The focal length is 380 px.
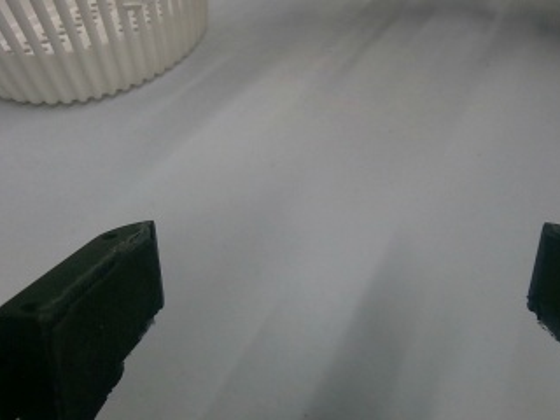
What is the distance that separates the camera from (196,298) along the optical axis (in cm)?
15.0

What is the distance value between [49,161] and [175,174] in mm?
58

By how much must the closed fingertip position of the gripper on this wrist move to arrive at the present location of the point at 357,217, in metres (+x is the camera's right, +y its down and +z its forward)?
(0.018, -0.004, 0.064)

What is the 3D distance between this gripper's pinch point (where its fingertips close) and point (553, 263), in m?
0.054

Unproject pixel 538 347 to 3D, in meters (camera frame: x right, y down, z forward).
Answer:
(0.104, 0.055, 0.144)

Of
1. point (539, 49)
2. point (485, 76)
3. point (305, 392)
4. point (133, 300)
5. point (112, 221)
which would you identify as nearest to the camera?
point (133, 300)

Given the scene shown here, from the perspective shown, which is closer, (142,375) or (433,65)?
(142,375)

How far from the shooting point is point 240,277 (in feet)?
0.512

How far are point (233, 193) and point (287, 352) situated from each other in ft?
0.252

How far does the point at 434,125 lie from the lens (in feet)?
0.718

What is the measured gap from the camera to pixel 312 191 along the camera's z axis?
184 millimetres

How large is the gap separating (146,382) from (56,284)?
0.082m

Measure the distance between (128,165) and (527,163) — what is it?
0.701 feet

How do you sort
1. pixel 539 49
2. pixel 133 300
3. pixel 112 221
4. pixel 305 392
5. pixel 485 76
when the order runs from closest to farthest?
pixel 133 300 → pixel 305 392 → pixel 112 221 → pixel 485 76 → pixel 539 49

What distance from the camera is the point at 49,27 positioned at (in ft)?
0.559

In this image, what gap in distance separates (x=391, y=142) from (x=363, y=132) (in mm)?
17

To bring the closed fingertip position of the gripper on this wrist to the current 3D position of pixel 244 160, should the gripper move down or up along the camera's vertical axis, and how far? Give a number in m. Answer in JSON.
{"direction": "up", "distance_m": 0.033}

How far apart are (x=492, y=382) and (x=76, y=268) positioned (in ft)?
0.471

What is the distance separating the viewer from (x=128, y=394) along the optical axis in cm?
13.0

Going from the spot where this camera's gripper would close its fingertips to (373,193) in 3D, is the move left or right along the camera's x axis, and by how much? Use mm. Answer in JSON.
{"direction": "right", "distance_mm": 27}

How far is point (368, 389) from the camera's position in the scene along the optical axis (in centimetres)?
13.3

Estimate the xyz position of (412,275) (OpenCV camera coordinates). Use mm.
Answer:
(57, 28, 160)

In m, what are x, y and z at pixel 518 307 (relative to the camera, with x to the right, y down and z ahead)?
(0.102, 0.042, 0.153)

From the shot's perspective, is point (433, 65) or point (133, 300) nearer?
point (133, 300)

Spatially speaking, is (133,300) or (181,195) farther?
(181,195)

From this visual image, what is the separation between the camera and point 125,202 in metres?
0.174

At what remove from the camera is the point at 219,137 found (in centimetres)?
20.1
